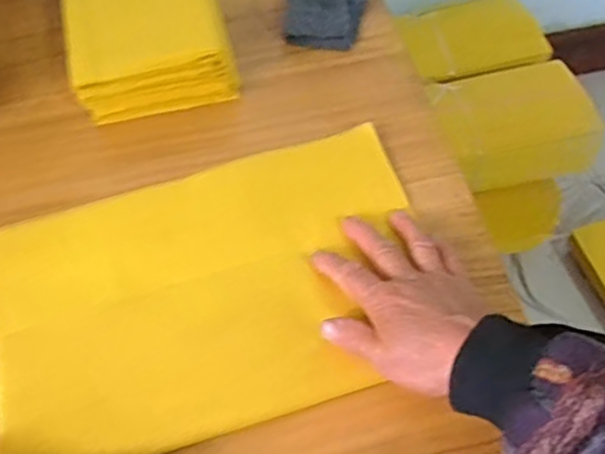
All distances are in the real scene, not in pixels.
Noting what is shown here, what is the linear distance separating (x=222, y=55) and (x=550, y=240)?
703mm

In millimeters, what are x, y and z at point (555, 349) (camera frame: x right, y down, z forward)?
(138, 67, 351)

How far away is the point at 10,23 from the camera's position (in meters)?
0.628

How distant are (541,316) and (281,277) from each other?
1.974 ft

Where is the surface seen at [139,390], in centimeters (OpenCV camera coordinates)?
(-10.8, 10.9, 43.0)

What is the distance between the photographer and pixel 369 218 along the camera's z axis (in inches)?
19.69

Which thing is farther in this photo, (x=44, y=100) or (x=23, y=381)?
(x=44, y=100)

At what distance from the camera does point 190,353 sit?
447 millimetres

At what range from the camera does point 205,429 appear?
0.424 m

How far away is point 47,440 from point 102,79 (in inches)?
10.71

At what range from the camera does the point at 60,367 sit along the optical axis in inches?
16.87

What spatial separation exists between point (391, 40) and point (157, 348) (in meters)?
0.347

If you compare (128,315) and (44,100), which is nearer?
(128,315)

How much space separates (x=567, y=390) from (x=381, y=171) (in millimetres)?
240

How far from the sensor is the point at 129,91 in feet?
1.723

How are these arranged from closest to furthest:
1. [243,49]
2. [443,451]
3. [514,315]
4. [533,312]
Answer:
[443,451]
[514,315]
[243,49]
[533,312]

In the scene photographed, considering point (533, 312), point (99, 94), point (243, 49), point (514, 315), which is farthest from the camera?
point (533, 312)

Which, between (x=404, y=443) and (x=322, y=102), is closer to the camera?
(x=404, y=443)

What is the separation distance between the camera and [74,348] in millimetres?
438

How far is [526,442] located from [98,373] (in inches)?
10.68

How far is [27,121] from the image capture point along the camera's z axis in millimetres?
556

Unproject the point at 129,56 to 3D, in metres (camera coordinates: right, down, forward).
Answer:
(-0.137, -0.134, 0.521)

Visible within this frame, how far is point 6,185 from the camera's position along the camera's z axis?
0.523 meters
